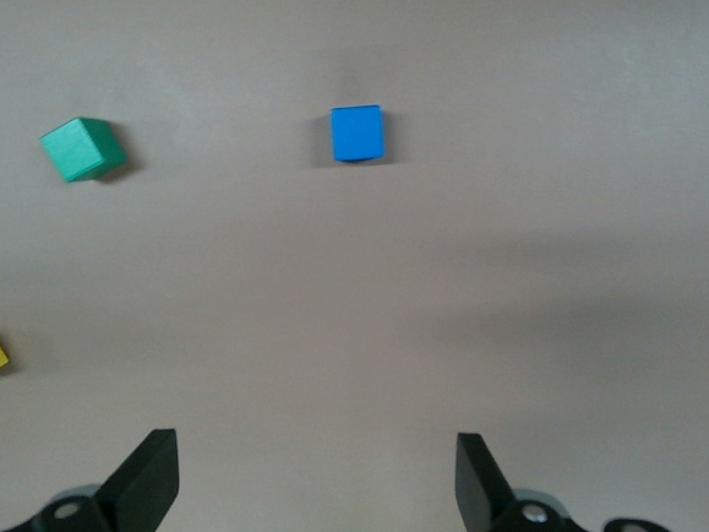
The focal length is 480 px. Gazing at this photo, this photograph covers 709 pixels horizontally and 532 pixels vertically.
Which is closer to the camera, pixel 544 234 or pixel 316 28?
pixel 316 28

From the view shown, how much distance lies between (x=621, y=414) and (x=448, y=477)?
9.01 inches

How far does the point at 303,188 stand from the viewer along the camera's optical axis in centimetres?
52.5

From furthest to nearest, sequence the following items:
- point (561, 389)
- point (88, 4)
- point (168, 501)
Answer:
point (561, 389)
point (88, 4)
point (168, 501)

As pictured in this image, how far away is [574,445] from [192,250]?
52.8cm

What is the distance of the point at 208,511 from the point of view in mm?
629

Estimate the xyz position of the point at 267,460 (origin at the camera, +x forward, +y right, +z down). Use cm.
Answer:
(60.7, -11.2, 25.1)

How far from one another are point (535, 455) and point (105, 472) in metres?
0.561

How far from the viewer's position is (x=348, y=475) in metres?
0.611

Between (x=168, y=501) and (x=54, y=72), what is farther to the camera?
(x=54, y=72)

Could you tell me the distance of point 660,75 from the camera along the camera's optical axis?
1.605 ft

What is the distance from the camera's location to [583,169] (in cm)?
51.3

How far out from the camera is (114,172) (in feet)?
1.722

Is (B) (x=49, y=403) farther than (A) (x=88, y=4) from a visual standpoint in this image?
Yes

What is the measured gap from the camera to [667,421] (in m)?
0.582

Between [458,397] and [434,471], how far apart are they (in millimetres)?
109

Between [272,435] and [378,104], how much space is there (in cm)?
41.9

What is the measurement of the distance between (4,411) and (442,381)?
0.559m

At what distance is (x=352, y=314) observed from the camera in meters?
0.558

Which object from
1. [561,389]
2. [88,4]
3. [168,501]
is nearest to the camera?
[168,501]

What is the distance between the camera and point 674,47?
1.584 feet

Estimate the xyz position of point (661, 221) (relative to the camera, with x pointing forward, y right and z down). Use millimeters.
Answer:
(525, 342, -50)

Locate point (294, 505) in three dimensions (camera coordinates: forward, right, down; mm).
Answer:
(624, -80, 319)
